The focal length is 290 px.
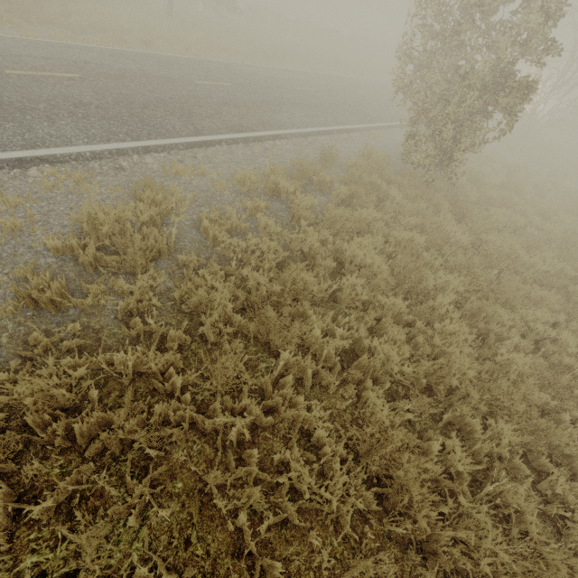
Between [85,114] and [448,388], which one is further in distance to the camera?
[85,114]

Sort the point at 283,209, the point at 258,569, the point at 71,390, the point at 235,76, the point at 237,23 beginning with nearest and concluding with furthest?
the point at 258,569
the point at 71,390
the point at 283,209
the point at 235,76
the point at 237,23

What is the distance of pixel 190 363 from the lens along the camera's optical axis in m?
3.54

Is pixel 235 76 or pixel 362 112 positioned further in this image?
pixel 362 112

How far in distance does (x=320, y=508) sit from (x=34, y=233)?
16.5 ft

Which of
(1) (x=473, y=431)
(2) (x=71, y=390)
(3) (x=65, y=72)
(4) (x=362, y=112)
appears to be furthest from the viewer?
(4) (x=362, y=112)

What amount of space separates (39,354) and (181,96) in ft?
27.5

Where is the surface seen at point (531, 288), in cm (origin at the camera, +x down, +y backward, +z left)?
(-1, -619, -519)

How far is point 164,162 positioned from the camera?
20.4 feet

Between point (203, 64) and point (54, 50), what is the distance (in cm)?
518

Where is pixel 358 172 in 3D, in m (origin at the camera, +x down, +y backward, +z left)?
(-2.92, -7.23, -1.73)

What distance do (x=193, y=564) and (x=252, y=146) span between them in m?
8.29

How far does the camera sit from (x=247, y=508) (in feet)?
8.15

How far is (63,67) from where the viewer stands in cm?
772

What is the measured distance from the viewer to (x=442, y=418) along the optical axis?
389 centimetres

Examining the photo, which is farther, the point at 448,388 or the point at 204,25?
the point at 204,25

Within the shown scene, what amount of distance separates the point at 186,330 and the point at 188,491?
1812mm

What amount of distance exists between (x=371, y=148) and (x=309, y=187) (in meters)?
3.62

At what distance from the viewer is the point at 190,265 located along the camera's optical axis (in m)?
3.97

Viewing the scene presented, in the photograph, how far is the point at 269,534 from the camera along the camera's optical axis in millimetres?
2480

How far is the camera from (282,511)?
2770mm

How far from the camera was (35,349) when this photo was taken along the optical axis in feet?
9.71

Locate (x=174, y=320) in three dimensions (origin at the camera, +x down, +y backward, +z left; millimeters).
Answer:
(417, -3865, 1528)
